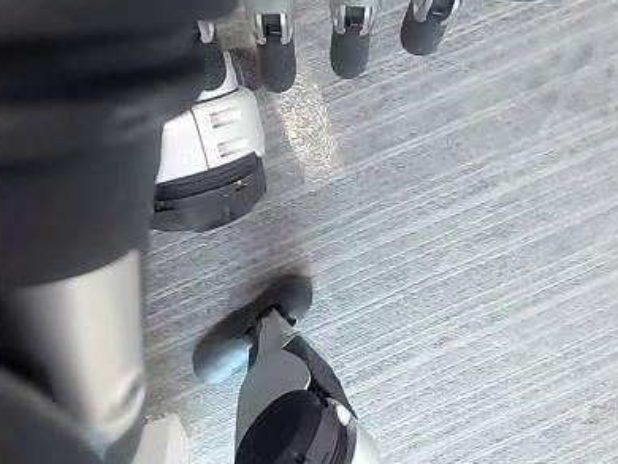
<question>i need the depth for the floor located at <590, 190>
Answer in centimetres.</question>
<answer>70cm</answer>
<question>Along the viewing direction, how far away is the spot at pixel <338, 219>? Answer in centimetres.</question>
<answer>64cm</answer>
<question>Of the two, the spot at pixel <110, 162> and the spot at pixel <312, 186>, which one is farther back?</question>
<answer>The spot at pixel <312, 186></answer>
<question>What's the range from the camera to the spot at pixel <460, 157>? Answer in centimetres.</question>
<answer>65cm</answer>
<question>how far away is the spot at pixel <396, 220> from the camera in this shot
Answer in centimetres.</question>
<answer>66cm</answer>
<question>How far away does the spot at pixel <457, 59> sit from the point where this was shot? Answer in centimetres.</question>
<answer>61cm</answer>
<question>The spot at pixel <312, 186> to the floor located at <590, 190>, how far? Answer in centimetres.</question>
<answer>40cm</answer>
